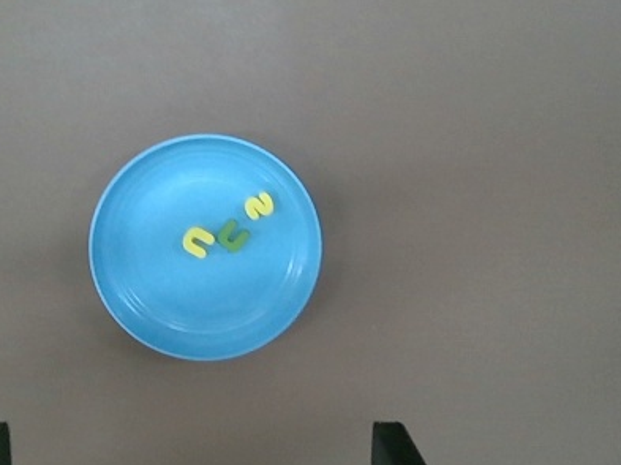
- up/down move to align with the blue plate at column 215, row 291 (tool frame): 5.0 centimetres down.
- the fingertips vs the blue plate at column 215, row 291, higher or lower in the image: Lower.
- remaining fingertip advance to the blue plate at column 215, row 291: 38.0 centimetres.
